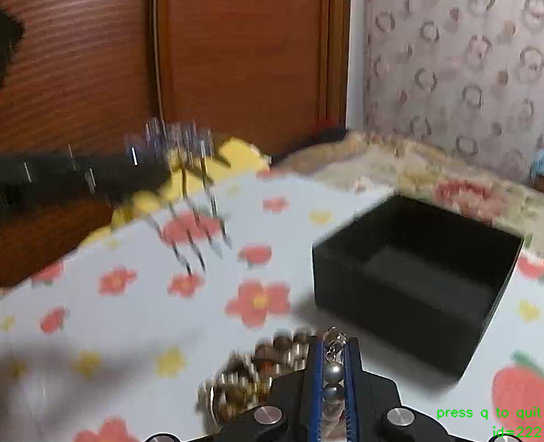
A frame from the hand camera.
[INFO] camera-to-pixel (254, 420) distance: 74 millimeters
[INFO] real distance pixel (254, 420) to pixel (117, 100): 958 millimeters
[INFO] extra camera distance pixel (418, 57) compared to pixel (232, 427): 1782 millimeters
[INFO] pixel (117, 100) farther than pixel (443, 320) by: 665 millimeters
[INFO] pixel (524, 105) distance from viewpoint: 1485 millimeters
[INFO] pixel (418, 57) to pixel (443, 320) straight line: 2158 millimeters
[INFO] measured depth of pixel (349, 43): 2103 millimeters
